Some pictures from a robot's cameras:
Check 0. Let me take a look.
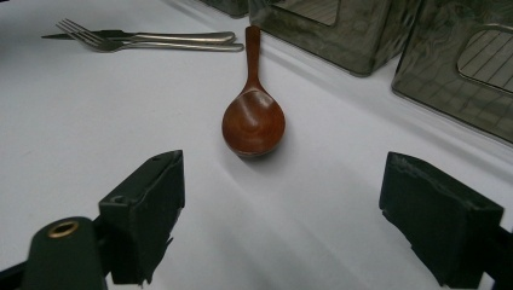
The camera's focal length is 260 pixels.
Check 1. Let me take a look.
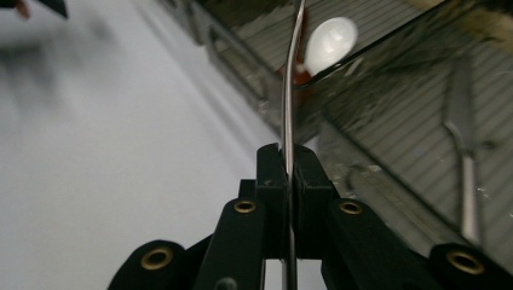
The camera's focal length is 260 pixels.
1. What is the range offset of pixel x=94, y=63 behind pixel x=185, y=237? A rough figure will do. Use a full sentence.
Relative to the camera, pixel x=94, y=63 is deeper than pixel x=185, y=237 by 112 mm.
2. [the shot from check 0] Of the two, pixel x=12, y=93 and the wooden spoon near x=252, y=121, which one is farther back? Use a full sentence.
Checking pixel x=12, y=93 against the wooden spoon near x=252, y=121, the farther from the camera turns out to be pixel x=12, y=93.
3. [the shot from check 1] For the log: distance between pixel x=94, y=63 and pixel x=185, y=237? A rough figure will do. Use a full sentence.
The actual distance between pixel x=94, y=63 and pixel x=185, y=237 is close to 242 mm.
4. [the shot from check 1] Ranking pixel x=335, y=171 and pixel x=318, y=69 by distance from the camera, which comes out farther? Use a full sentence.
Of pixel x=335, y=171 and pixel x=318, y=69, the one sitting further away is pixel x=318, y=69.
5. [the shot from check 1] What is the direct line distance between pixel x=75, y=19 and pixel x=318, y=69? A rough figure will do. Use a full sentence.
The real-world distance between pixel x=75, y=19 and pixel x=318, y=69 is approximately 339 mm.
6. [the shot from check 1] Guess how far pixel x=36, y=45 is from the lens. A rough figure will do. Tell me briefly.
Pixel x=36, y=45 appears at a camera distance of 335 mm.
